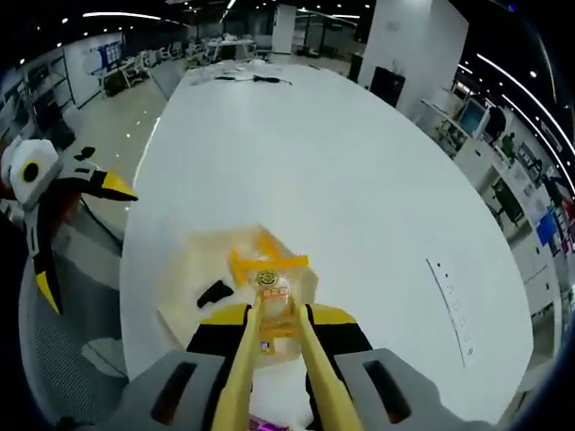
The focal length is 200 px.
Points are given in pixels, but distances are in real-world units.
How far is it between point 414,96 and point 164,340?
301.3 centimetres

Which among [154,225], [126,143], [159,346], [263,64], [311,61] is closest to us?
[159,346]

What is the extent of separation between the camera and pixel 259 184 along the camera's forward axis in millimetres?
393

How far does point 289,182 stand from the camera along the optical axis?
40.8 centimetres

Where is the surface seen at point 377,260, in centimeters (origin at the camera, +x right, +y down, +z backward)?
(16.2, 7.9, -32.3)

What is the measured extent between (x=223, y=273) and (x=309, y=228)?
163 millimetres

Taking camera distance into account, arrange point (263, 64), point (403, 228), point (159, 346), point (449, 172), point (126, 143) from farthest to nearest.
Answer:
point (126, 143) → point (263, 64) → point (449, 172) → point (403, 228) → point (159, 346)

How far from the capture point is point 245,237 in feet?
0.966

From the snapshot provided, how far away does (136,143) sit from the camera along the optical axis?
2174 millimetres

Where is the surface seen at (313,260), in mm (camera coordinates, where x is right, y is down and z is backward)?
(42, 71, -309)

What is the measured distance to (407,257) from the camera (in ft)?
1.097

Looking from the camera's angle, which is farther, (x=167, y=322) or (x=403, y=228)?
(x=403, y=228)

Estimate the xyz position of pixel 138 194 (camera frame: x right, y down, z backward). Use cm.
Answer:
(-31.8, -4.7, -33.9)

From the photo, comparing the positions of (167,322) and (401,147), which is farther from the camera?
(401,147)

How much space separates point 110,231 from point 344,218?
44.5 cm

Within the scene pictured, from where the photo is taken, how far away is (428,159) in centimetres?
60.8

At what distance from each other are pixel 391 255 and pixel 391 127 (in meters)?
0.639

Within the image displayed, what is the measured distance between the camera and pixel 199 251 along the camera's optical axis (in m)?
0.278

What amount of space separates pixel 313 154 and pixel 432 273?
39.2 cm

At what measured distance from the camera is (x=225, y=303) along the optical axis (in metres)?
0.244

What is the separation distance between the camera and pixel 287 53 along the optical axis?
15.413 ft

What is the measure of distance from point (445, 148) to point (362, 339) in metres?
3.032

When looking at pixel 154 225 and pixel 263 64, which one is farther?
pixel 263 64
